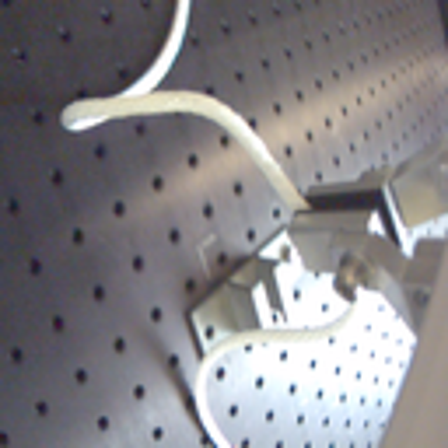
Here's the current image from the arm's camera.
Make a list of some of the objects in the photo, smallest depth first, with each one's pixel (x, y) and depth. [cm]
- white cable: [180, 22], 19.4 cm
- metal bracket: [257, 295], 20.4 cm

